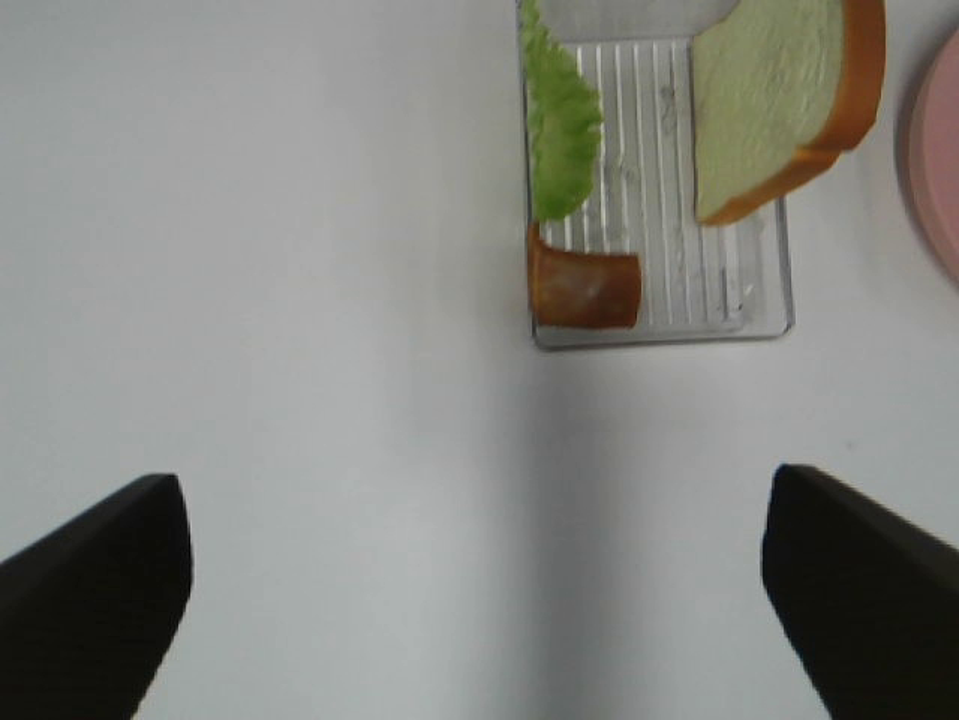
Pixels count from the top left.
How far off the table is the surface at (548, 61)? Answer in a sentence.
Measured up from the table, the surface at (548, 61) is at 0.021 metres.
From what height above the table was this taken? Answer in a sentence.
The camera is 0.420 metres above the table.
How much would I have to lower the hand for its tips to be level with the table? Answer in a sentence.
To bring its tips level with the table, the hand must descend 0.297 metres.
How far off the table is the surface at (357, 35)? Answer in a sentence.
The surface at (357, 35) is 0.000 metres above the table.
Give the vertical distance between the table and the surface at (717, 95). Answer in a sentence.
The surface at (717, 95) is 0.040 metres above the table.
